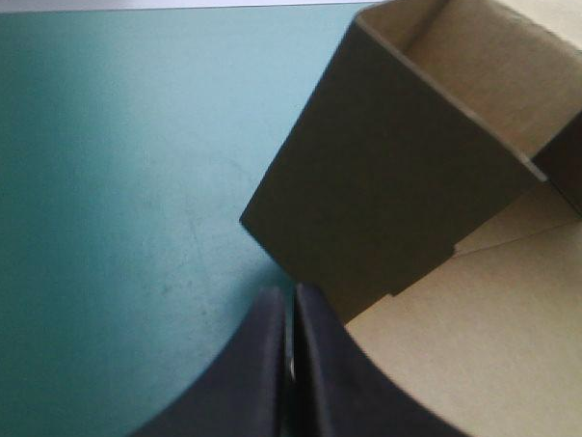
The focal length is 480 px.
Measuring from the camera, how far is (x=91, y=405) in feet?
1.06

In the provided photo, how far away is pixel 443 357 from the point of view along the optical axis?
390 millimetres

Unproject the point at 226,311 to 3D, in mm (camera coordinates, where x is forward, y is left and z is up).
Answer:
(380, 51, -73)

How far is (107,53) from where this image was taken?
1.711 feet

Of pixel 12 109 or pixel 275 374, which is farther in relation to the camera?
pixel 12 109

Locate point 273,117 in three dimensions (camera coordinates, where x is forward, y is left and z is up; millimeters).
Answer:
(512, 19, 110)

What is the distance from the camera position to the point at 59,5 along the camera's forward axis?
55.2 centimetres

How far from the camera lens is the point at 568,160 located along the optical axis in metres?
0.49

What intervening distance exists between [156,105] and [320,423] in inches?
18.57

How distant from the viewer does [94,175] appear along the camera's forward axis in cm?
43.0

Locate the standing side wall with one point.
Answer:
[395,180]

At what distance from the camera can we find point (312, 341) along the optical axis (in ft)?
0.29

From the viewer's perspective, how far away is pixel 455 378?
382mm

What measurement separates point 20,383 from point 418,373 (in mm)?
284

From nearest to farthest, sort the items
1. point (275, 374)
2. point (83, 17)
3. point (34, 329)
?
point (275, 374) → point (34, 329) → point (83, 17)

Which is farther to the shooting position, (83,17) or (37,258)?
(83,17)

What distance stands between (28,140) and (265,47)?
28.7 centimetres
